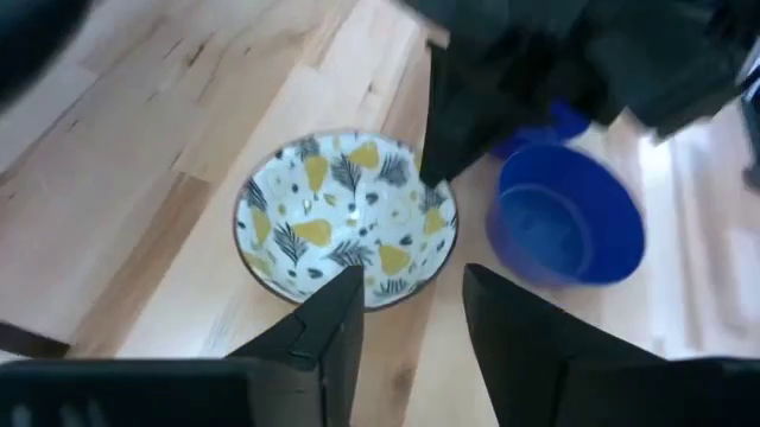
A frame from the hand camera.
Does the blue bowl at (563, 220) have a width larger than 29 centimetres?
A) Yes
B) No
B)
Could you figure out which of the blue bowl at (563, 220) and the patterned mini bowl at (339, 209) is farther away?
A) the blue bowl
B) the patterned mini bowl
A)
